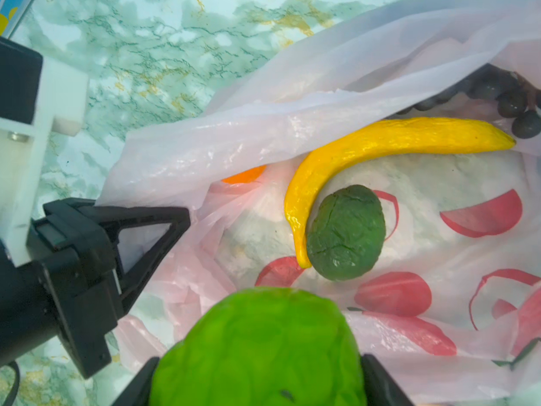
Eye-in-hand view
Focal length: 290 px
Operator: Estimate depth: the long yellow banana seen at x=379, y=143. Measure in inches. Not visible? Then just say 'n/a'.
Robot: 9.2 in
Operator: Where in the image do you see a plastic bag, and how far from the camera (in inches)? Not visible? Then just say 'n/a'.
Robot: x=312, y=107, 5.4 in
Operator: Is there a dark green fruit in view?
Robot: yes
